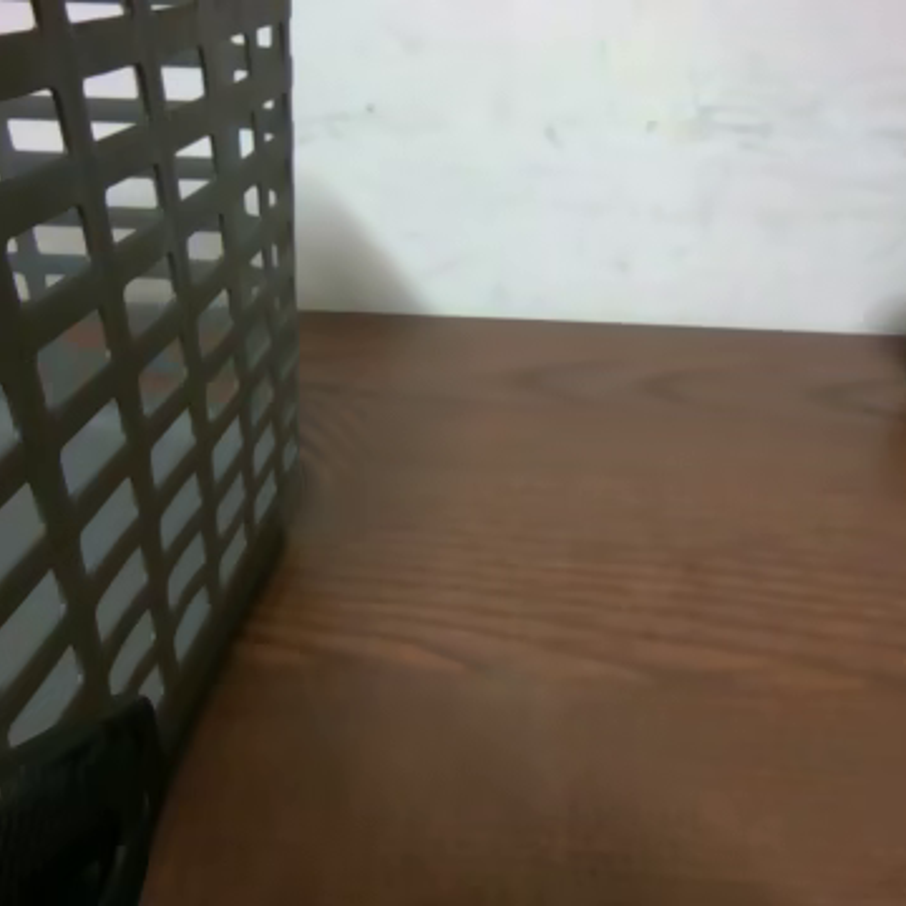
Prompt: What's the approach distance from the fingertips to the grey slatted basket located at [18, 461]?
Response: 3.0 in.

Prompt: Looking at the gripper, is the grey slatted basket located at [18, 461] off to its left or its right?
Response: Left.

